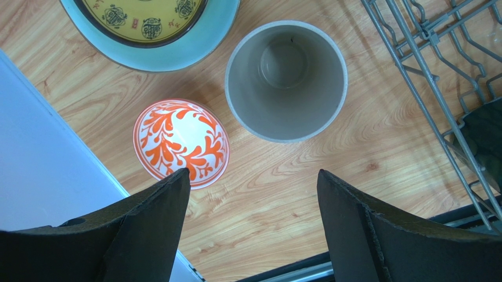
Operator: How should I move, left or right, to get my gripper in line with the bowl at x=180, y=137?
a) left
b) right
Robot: a)
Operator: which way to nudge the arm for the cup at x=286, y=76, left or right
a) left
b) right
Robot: b)
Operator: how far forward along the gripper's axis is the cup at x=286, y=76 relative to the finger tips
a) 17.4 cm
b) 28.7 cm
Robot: a)
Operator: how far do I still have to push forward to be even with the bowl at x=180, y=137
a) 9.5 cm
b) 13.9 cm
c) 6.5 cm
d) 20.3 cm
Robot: b)
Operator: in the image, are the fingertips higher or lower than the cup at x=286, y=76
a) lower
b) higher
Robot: a)
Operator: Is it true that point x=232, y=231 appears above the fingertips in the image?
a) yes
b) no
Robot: b)
